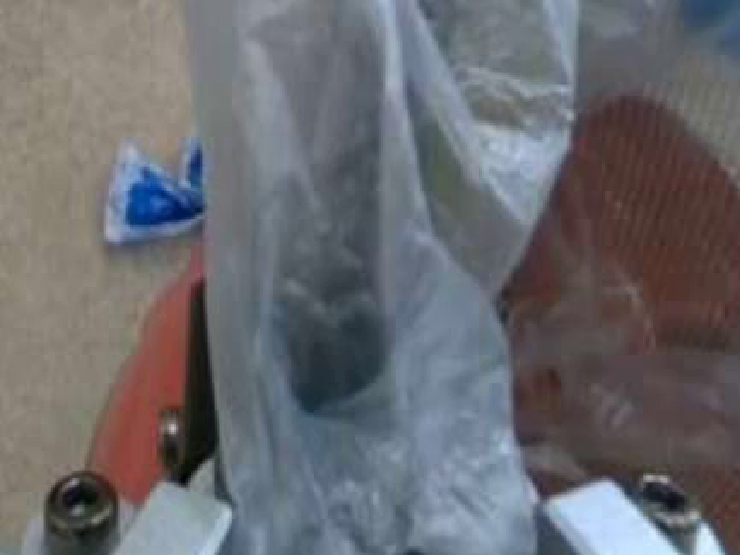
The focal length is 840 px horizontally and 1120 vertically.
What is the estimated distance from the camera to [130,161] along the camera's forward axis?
1.531 feet

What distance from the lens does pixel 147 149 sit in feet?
1.606

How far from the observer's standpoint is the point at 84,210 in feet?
1.514

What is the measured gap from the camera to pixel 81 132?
0.477 metres

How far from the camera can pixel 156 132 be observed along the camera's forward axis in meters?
0.496
